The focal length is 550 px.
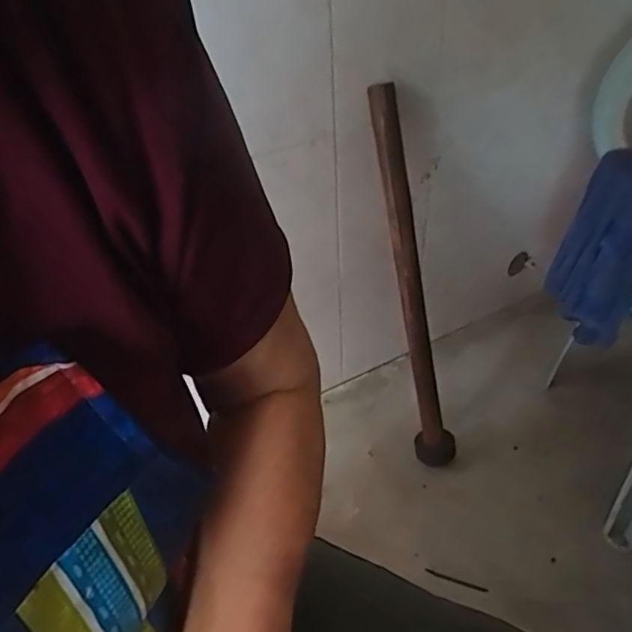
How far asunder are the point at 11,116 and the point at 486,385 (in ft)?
4.204

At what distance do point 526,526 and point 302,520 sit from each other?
852 millimetres

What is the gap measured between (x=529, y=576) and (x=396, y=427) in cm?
35.1

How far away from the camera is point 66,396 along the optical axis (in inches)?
7.11

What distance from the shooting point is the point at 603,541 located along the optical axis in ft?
3.194

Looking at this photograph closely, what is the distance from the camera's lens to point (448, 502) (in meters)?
1.064

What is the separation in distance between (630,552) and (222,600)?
93.7cm

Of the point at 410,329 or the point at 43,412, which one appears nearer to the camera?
the point at 43,412

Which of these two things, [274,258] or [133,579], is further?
[274,258]

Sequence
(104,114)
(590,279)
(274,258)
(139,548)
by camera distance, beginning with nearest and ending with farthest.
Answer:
(104,114) < (139,548) < (274,258) < (590,279)

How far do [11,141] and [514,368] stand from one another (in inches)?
50.10

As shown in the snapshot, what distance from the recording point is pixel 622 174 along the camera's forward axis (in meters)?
0.768

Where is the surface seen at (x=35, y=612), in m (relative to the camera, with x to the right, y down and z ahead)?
(-0.094, 0.099, 0.183)

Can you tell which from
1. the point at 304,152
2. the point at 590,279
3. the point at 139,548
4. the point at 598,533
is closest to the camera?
the point at 139,548

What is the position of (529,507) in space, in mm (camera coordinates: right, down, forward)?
(431, 387, 1111)

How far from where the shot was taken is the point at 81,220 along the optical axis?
17.6 cm

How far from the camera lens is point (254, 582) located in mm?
270

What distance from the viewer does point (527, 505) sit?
3.684ft

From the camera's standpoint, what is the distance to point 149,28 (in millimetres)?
174

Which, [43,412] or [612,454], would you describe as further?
[612,454]

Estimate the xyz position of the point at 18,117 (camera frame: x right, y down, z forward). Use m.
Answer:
(-0.084, -0.056, 0.155)

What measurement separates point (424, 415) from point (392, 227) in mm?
388

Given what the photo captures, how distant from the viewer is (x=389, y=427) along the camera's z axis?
1131mm
